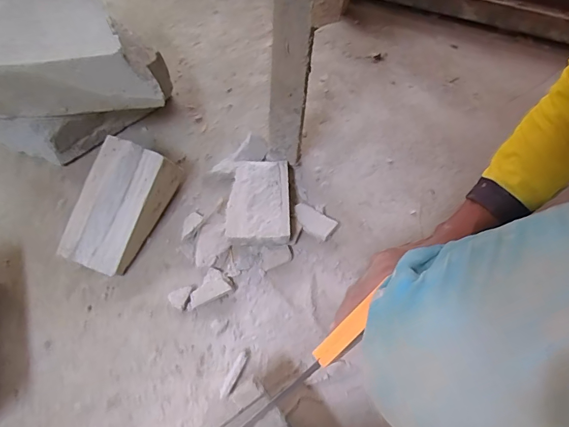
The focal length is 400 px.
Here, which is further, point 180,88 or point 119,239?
point 180,88

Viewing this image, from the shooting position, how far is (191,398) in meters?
0.54

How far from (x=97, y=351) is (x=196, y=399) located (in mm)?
161

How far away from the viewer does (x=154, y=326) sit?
587 millimetres

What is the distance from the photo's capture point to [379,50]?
3.008ft

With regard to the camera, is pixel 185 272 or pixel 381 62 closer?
pixel 185 272

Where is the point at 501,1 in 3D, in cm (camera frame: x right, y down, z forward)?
(53.3, -51.9, 94.2)

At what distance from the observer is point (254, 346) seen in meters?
0.58

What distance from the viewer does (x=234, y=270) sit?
25.07 inches

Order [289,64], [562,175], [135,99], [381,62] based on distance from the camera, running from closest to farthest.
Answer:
[562,175], [289,64], [135,99], [381,62]

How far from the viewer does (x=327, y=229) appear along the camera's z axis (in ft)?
2.15

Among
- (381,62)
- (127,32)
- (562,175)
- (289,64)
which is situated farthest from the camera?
(381,62)

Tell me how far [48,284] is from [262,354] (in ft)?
1.12

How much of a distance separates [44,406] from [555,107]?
28.02 inches

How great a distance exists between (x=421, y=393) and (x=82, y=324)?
53.8cm

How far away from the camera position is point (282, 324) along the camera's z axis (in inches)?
23.37

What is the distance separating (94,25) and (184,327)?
46.3 cm

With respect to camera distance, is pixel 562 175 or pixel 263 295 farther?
pixel 263 295

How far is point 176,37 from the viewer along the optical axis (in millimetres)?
908

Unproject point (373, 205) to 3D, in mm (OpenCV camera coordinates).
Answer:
(162, -14, 709)

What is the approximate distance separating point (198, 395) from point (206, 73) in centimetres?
62.8

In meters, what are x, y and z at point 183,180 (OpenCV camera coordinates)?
(-0.177, -0.057, 0.718)

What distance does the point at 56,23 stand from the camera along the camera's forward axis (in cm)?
59.7
